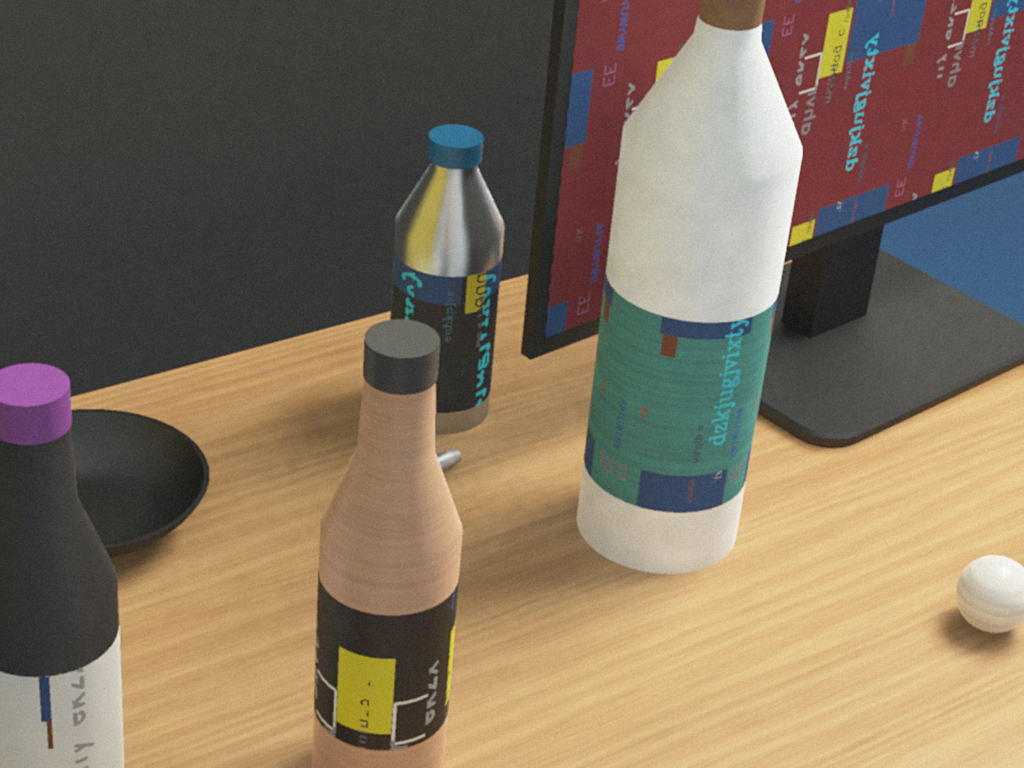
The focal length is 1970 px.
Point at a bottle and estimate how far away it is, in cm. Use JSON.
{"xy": [388, 571], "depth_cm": 80.3}
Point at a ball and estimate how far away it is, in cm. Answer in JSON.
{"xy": [992, 594], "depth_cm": 100.0}
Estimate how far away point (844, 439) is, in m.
1.157
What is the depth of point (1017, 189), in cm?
300.7
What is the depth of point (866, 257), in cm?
124.9
